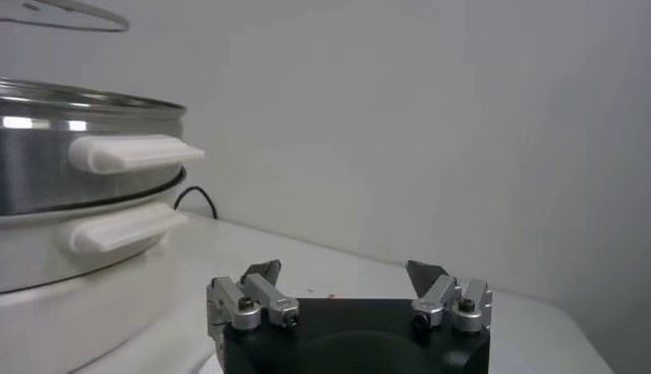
Q: closer to camera: the spot at pixel (219, 21) or the spot at pixel (151, 266)? Answer in a sentence.
A: Pretty sure it's the spot at pixel (151, 266).
Q: The spot at pixel (339, 189) — depth? (in inches) Tell me briefly.
A: 23.0in or so.
Q: How far is the spot at pixel (339, 189) away from the spot at pixel (576, 144)? (in inches) Answer in a sentence.
A: My estimate is 14.2in.
Q: I need to know which of the spot at pixel (431, 122) and the spot at pixel (123, 223) is farther from the camera. Answer in a sentence.
A: The spot at pixel (431, 122) lies farther out.
Q: Which is nearer in depth, the spot at pixel (2, 259) or the spot at pixel (576, 144)? Tell me briefly.
A: The spot at pixel (2, 259), I think.
Q: Next, the distance between the spot at pixel (2, 259) and the spot at pixel (431, 122). (in inches) Answer in a sentence.
A: My estimate is 20.0in.
